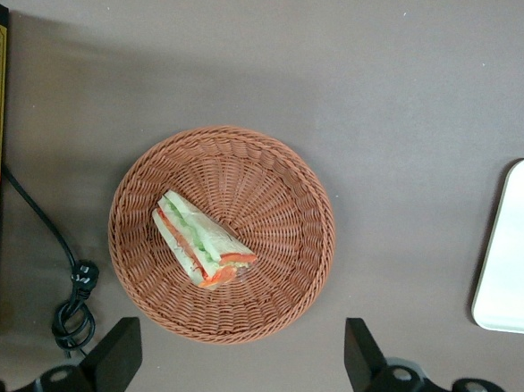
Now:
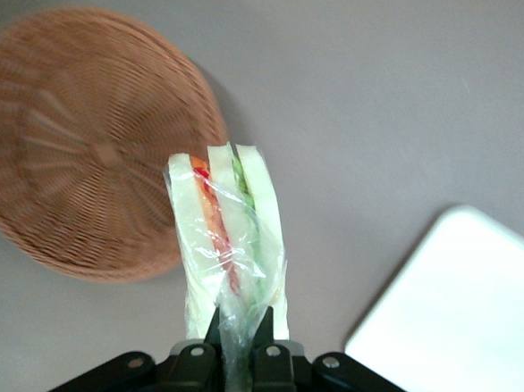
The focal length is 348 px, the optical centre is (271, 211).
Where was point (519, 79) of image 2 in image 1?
out of view
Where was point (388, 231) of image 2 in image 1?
[468, 204]
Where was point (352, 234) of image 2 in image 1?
[440, 218]
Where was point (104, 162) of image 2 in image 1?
hidden
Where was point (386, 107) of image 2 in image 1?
[427, 108]
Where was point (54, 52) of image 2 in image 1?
[162, 174]
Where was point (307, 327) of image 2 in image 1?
[432, 310]
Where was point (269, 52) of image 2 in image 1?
[320, 105]
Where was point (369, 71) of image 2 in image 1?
[403, 87]
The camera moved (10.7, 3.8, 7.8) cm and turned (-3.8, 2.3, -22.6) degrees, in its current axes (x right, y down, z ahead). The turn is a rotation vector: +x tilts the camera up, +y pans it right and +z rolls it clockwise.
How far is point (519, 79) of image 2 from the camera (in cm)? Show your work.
In image 1: out of view, so can't triangulate
Estimated depth ≈ 38.8 cm
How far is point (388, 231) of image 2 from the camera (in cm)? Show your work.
In image 1: (468, 204)
Lens distortion: small
With the camera's turn undone = (468, 204) rotated by (3.8, -2.3, 22.6) degrees = (442, 254)
Shift in x = 442 - 388 = 54 px
Pixels from centre = 442 - 271 = 171 px
Depth = (focal length * move right - pixels from centre * move ahead) / shift = (348 * 10.7 - 171 * 7.8) / 54 = (3723.6 - 1333.8) / 54 = 2389.8 / 54 = 44.3 cm
